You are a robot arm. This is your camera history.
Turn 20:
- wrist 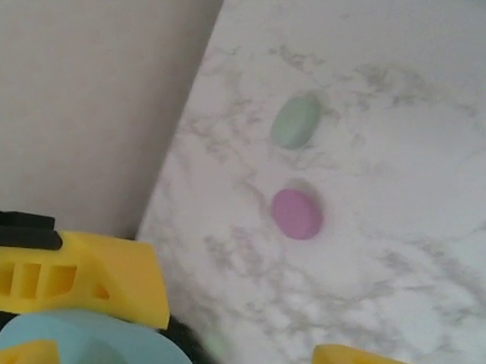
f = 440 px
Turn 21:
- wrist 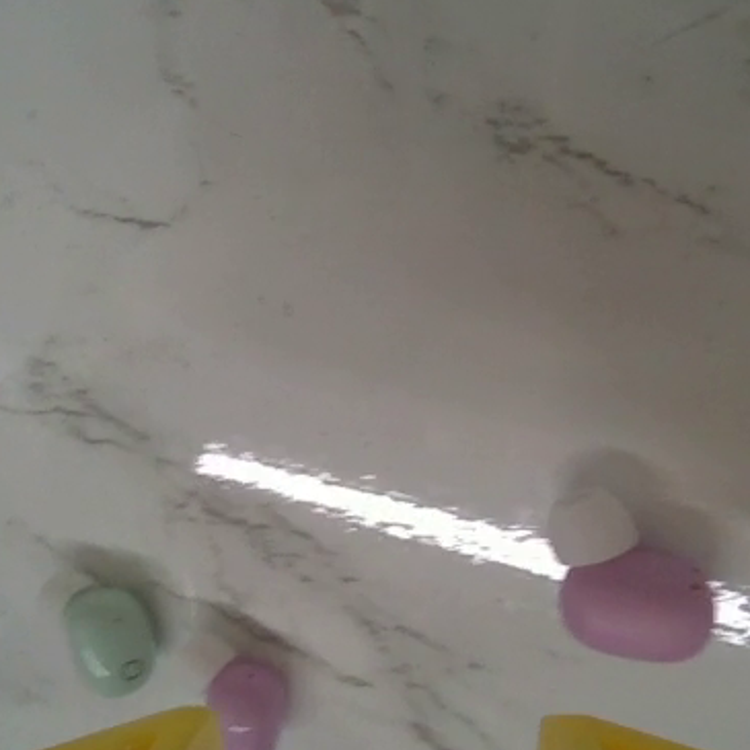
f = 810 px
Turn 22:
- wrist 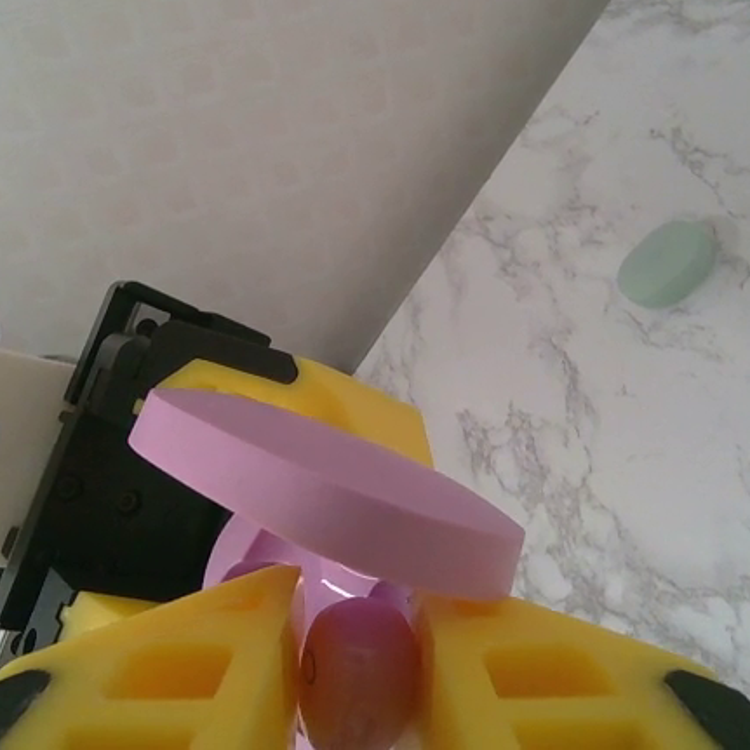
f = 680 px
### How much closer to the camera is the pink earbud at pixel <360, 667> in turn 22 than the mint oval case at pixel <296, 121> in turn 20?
39.9 centimetres

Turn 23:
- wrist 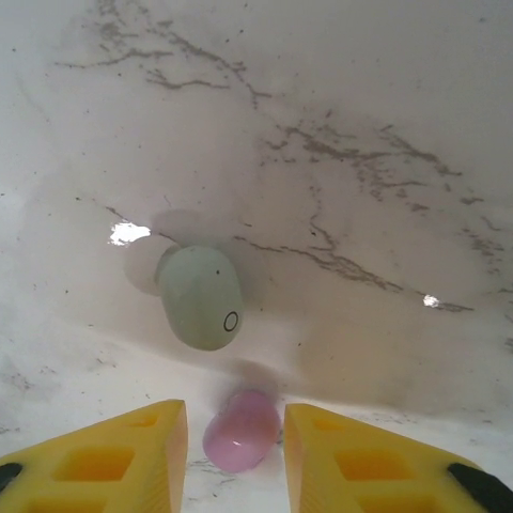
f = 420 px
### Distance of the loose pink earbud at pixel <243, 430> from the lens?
9.5 centimetres

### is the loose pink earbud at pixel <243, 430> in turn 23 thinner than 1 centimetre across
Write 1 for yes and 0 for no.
0

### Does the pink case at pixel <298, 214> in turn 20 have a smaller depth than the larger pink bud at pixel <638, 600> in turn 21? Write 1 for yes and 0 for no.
0

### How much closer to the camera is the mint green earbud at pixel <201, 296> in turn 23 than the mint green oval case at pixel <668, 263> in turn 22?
34.6 centimetres

